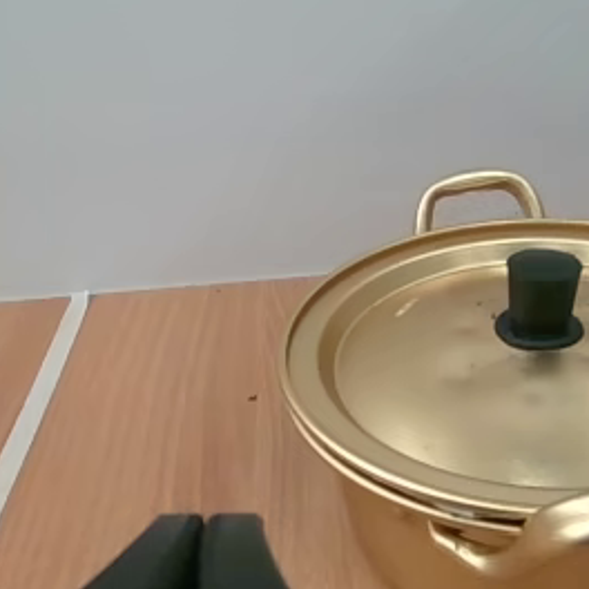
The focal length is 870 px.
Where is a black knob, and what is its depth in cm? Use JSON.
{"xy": [543, 275], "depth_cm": 26.4}
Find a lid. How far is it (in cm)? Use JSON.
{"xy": [503, 369], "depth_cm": 26.6}
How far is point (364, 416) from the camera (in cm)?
26.6
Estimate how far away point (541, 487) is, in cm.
22.8
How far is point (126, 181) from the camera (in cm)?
47.2
